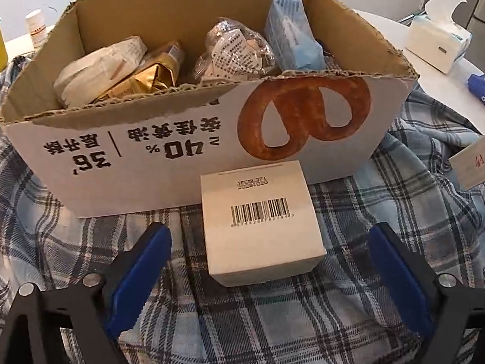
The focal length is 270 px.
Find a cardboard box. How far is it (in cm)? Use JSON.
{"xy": [137, 152], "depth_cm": 11.0}
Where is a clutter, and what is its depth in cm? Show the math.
Location: (261, 230)
Edges: (204, 233), (315, 215)
Apparent span = √((315 − 204)² + (233 − 215)²) = 112 px
Actual span ≈ 4.9 cm
Depth = focal length × actual span ÷ apparent span = 270 × 4.9 ÷ 112 = 11.8 cm
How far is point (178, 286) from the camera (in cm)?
12.2
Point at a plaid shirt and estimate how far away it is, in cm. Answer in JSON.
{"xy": [321, 343], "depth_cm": 11.5}
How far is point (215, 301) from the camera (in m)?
0.125
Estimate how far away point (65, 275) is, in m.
0.107
